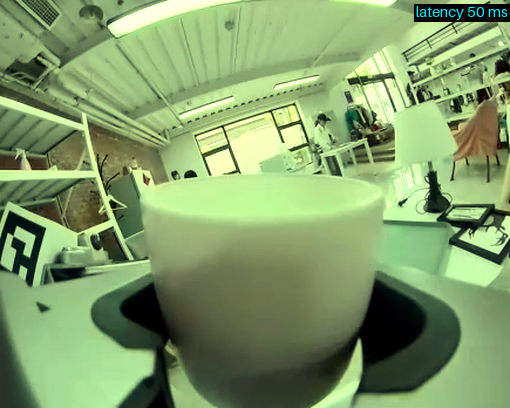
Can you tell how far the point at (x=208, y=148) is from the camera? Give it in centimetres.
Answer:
Around 462 centimetres
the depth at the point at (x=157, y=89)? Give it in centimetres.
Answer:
Around 225 centimetres
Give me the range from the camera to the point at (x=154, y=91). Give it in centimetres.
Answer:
Around 250 centimetres
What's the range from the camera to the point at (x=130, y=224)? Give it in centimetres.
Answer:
Around 199 centimetres
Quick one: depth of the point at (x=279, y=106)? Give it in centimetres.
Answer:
Around 455 centimetres
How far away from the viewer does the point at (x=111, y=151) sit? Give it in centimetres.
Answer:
Around 241 centimetres
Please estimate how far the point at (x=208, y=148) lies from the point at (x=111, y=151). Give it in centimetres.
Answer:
Around 258 centimetres
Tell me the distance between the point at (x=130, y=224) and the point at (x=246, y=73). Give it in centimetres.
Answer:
Around 331 centimetres
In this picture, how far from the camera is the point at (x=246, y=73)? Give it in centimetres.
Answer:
Around 293 centimetres
